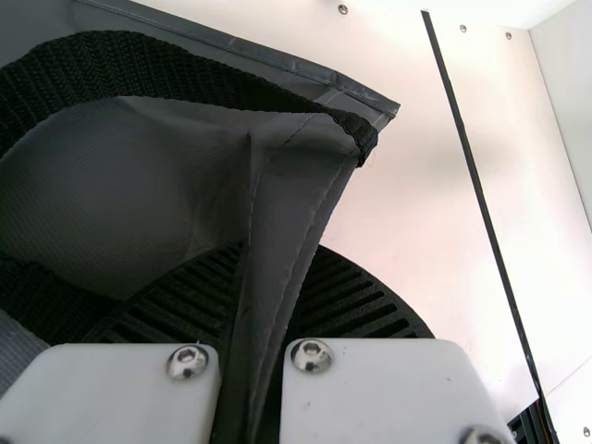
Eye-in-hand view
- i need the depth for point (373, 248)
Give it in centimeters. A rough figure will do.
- Somewhere near 42cm.
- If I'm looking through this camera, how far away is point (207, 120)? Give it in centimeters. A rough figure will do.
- Approximately 27cm.
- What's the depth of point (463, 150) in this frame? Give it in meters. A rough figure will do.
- 0.54m.
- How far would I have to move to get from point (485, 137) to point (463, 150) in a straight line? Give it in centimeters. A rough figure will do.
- About 6cm apart.
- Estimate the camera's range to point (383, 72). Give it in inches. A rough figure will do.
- Close to 19in.
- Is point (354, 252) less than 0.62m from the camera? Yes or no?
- Yes.
